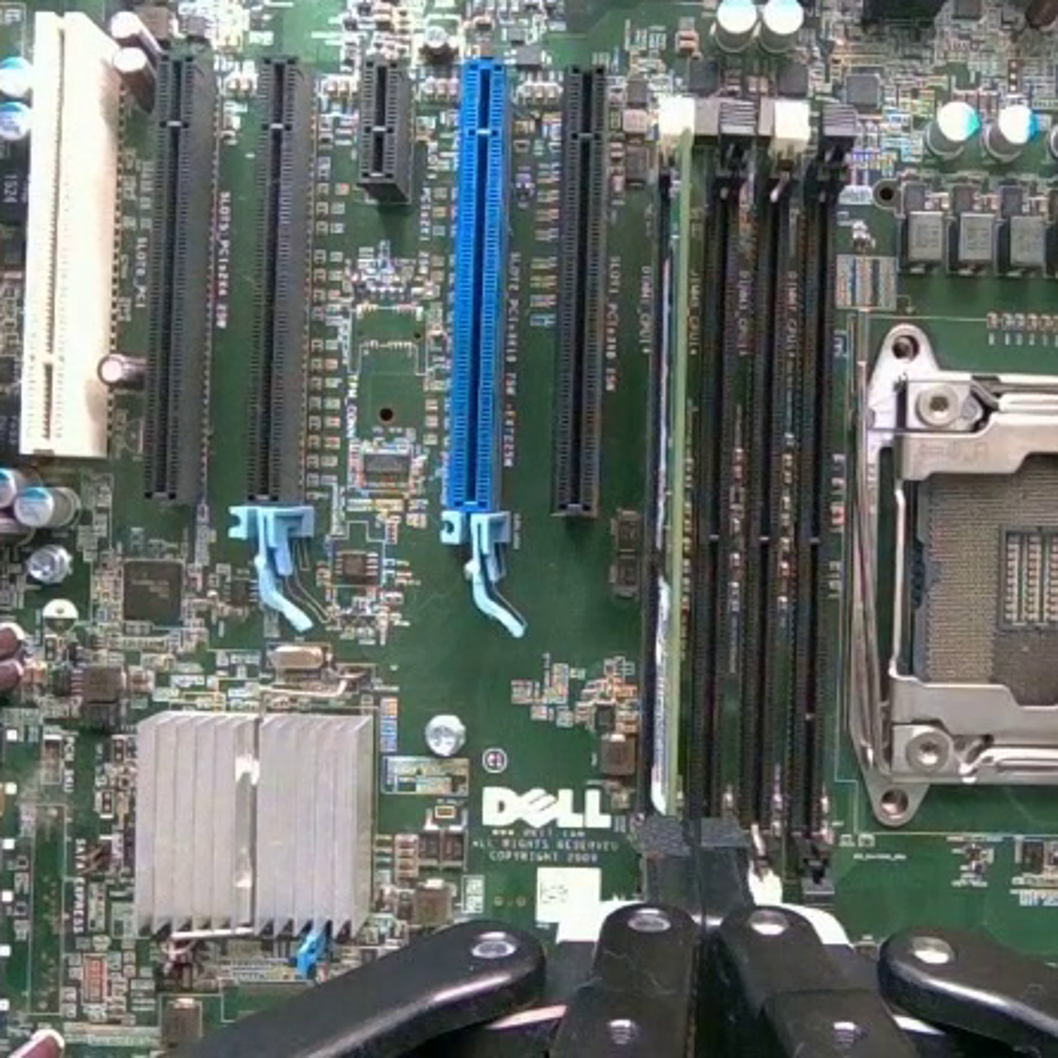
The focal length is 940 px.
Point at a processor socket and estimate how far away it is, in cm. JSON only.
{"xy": [1037, 564], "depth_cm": 19.2}
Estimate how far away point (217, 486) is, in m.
0.192
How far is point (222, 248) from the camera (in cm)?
19.2
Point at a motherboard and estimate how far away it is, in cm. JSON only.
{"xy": [545, 391], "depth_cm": 19.4}
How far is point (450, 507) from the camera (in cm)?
18.4
